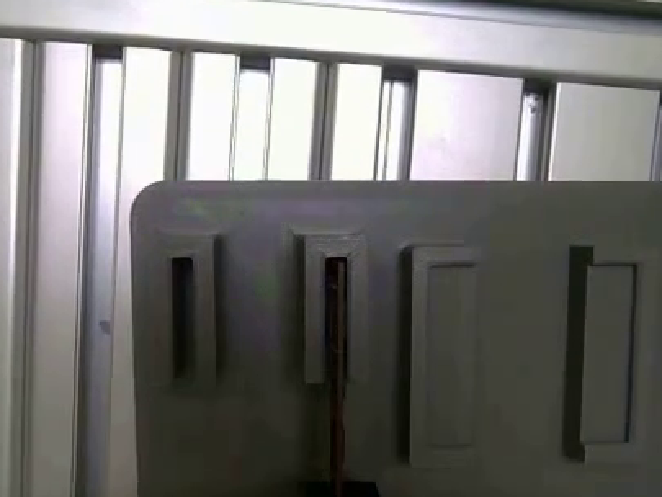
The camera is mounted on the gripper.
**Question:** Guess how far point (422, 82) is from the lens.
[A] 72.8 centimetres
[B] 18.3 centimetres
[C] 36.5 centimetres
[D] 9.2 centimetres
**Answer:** B

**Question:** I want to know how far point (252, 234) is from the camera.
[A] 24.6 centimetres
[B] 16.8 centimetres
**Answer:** B

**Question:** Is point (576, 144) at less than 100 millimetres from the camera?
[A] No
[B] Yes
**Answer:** A

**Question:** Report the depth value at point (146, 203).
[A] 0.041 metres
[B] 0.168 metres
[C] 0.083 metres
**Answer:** B

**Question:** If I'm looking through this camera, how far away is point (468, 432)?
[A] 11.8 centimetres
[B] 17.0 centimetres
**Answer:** B

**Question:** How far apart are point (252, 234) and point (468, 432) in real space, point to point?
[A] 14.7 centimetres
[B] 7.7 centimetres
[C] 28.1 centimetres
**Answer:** B

